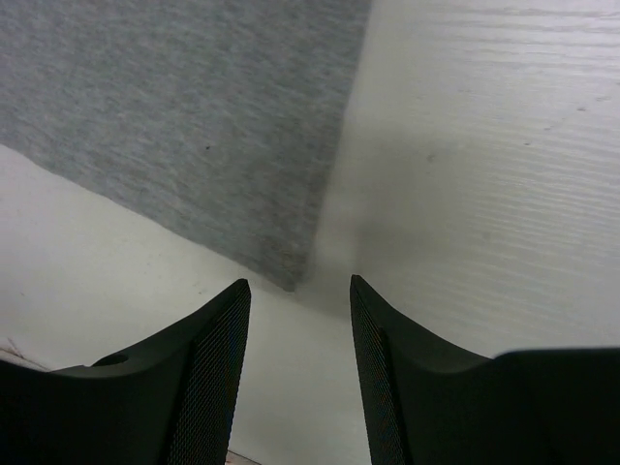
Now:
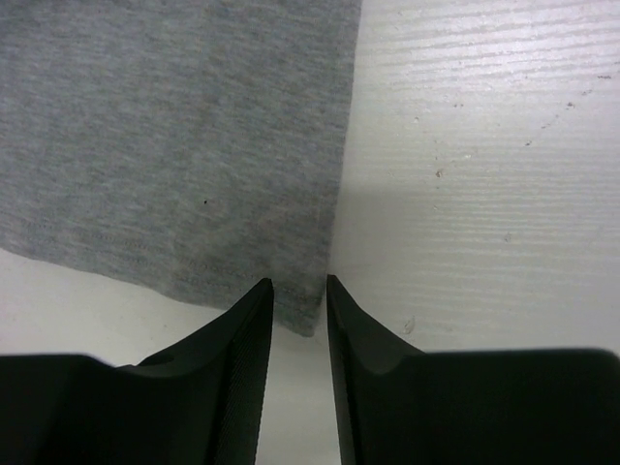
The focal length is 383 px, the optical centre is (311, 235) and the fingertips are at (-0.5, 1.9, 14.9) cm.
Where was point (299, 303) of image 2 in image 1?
[284, 259]
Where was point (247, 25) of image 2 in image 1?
out of view
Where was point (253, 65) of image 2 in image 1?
[266, 16]
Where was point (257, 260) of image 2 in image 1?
[251, 212]
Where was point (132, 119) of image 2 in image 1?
[149, 54]
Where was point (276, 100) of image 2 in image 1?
[284, 56]
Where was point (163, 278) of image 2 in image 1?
[165, 213]
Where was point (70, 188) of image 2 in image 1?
[89, 112]
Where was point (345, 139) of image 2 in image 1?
[347, 102]
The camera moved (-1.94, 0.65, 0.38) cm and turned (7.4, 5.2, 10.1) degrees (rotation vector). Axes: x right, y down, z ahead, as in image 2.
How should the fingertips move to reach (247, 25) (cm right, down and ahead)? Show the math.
Same point in image 1: out of view, so can't triangulate
Depth ≈ 13.6 cm
Right of the camera = (x - centre x) * depth / focal length = (247 - 311) * 13.6 / 383 = -2.3 cm
Down from the camera = (y - centre y) * depth / focal length = (25 - 235) * 13.6 / 383 = -7.5 cm
From the fingertips = (right, down, depth) - fingertips = (-2.3, -7.5, 13.6) - (-0.5, 1.9, 14.9) = (-1.8, -9.4, -1.3) cm
Between the fingers? no
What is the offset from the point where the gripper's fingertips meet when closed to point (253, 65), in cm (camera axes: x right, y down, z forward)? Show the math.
Same point in image 1: (266, 16)
Lens distortion: small
With the camera's turn undone = (266, 16) rotated by (-7.4, -5.2, -10.1) degrees = (202, 87)
Shift in x = 202 - 253 = -51 px
Pixels from centre = 202 - 311 = -109 px
Depth = (focal length * move right - pixels from centre * move ahead) / shift = (383 * (-1.94) - (-109) * 0.38) / (-51) = (-743.02 - (-41.42)) / (-51) = -701.6 / (-51) = 13.8 cm
Right of the camera = (x - centre x) * depth / focal length = (253 - 311) * 13.8 / 383 = -2.1 cm
Down from the camera = (y - centre y) * depth / focal length = (65 - 235) * 13.8 / 383 = -6.1 cm
From the fingertips = (right, down, depth) - fingertips = (-2.1, -6.1, 13.8) - (-0.5, 1.9, 14.9) = (-1.6, -8.0, -1.1) cm
Between the fingers? no
